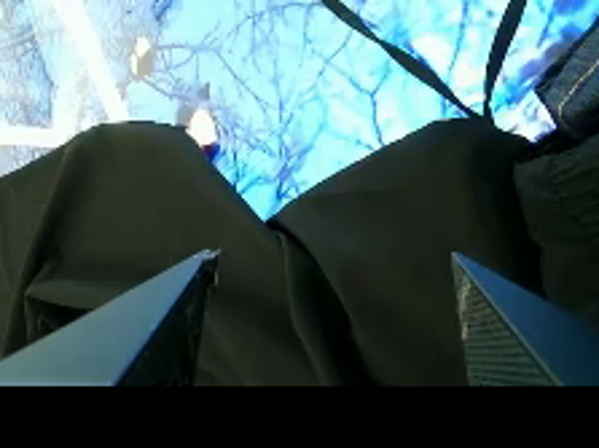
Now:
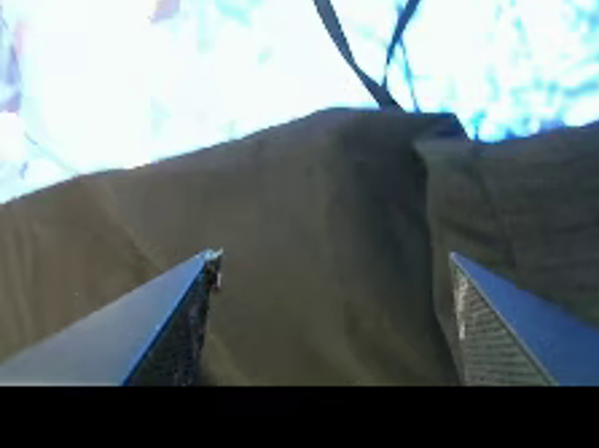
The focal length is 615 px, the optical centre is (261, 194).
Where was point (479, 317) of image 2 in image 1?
on the gripper
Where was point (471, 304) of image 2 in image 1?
on the gripper
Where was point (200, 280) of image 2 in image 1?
on the gripper
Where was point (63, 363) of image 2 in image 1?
on the gripper
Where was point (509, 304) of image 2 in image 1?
on the gripper
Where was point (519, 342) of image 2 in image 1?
on the gripper
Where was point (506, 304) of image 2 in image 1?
on the gripper
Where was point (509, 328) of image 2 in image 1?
on the gripper
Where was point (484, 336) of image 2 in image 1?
on the gripper
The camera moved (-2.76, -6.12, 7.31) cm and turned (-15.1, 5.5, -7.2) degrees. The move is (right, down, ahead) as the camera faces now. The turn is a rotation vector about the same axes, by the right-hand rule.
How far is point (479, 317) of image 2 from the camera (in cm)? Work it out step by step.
In image 1: it moves with the camera, so can't triangulate
Depth by eye ≈ 14.3 cm
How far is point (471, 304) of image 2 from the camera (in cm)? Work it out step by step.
In image 1: it moves with the camera, so can't triangulate
Depth by eye ≈ 14.7 cm
